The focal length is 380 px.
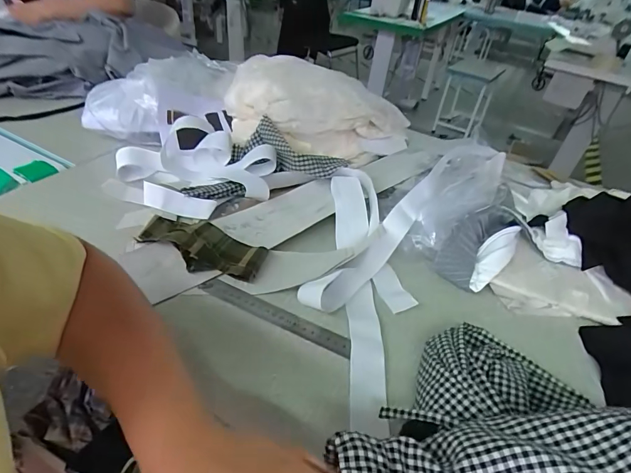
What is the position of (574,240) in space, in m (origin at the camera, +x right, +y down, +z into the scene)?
(0.384, 0.006, 0.562)

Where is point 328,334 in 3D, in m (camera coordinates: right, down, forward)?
(0.015, 0.113, 0.438)

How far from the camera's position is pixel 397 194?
0.632m

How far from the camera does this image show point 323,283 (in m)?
0.461

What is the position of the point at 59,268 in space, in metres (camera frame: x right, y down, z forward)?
(-0.187, 0.023, 0.276)

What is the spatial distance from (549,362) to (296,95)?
545mm

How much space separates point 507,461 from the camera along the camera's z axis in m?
0.252

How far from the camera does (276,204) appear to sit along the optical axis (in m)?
0.586

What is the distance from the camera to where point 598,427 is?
25.9cm

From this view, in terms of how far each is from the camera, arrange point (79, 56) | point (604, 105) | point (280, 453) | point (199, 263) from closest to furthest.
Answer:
point (280, 453), point (199, 263), point (79, 56), point (604, 105)

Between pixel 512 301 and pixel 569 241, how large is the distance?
0.150 metres

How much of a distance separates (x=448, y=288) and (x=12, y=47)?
1.079m

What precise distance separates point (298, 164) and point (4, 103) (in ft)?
2.385

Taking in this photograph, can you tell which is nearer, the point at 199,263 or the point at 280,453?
the point at 280,453

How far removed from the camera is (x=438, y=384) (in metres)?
0.349

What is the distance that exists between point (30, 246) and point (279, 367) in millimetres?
251

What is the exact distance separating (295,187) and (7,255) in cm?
43.4

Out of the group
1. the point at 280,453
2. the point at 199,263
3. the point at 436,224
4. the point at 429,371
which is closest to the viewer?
the point at 280,453

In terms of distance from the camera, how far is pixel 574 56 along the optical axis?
198.9 cm

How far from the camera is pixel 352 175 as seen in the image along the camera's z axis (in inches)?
23.99

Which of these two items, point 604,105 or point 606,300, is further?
point 604,105

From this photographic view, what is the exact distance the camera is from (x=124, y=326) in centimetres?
29.7

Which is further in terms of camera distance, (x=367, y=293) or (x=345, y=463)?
(x=367, y=293)
